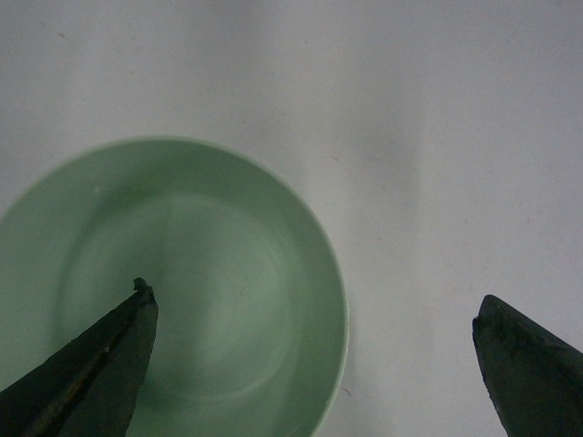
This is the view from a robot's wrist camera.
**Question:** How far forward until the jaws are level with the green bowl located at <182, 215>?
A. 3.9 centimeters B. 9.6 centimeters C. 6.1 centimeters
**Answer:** C

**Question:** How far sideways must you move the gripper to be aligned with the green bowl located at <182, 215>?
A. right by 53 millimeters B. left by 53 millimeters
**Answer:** B

